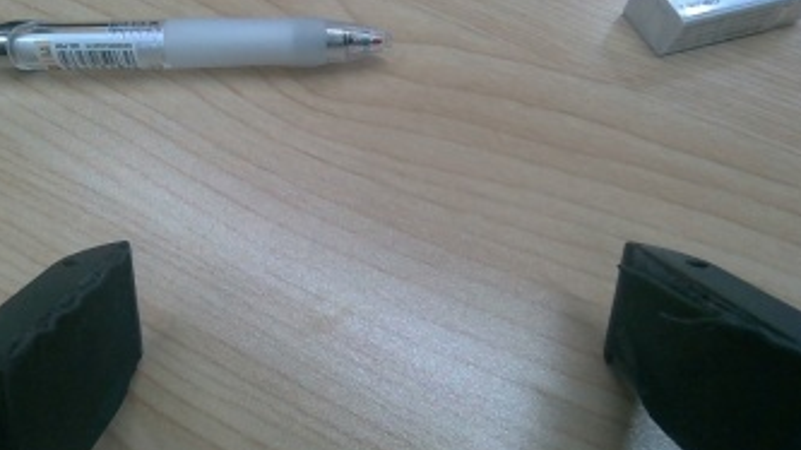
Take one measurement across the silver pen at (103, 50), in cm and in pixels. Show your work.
True span ~ 1.1 cm
Endpoints: (103, 23), (103, 69)
Span in the image = 69 - 23 = 46 px
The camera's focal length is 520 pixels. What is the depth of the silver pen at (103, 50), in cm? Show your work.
Depth = focal length * true span / span in the image = 520 * 1.1 / 46 = 12.4 cm
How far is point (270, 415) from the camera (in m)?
0.094
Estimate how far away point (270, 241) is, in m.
0.109
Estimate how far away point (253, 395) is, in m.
0.095
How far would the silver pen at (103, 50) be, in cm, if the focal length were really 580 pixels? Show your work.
Depth = focal length * true span / span in the image = 580 * 1.1 / 46 = 13.9 cm
